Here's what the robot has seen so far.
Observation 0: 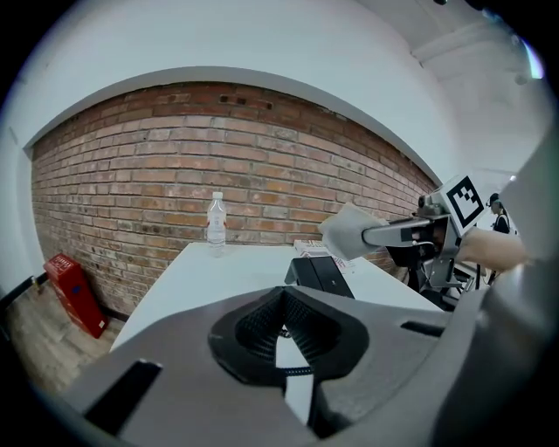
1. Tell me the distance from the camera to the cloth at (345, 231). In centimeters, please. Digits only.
21.5
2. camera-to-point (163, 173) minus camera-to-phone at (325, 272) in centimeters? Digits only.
12.8
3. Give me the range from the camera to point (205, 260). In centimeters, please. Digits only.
40.7
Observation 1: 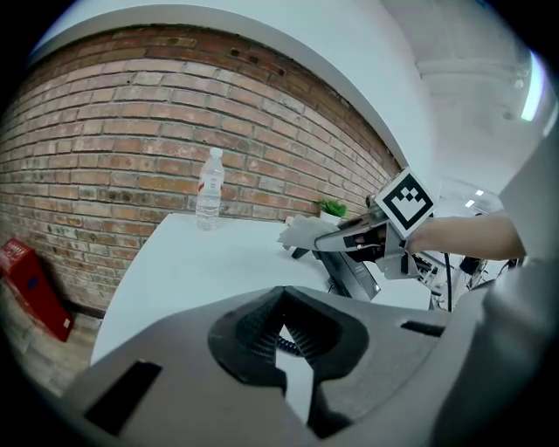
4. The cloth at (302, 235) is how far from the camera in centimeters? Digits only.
25.4
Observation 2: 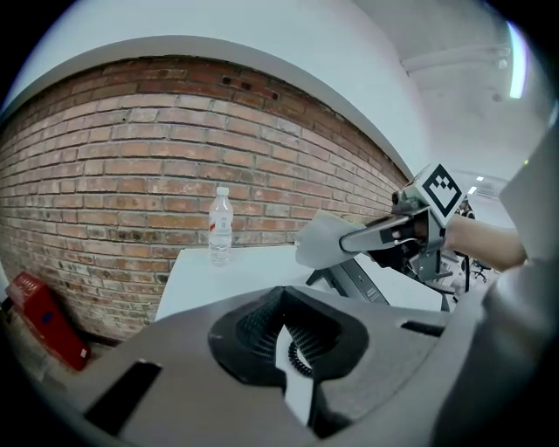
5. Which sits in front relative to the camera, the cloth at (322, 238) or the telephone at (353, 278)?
cloth
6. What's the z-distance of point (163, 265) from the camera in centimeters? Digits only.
38.9
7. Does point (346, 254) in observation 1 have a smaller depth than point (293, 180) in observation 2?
yes
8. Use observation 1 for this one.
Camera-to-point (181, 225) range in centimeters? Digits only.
33.7
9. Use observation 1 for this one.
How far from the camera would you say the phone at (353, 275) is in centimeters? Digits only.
24.0
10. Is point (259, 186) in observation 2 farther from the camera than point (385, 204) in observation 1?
yes
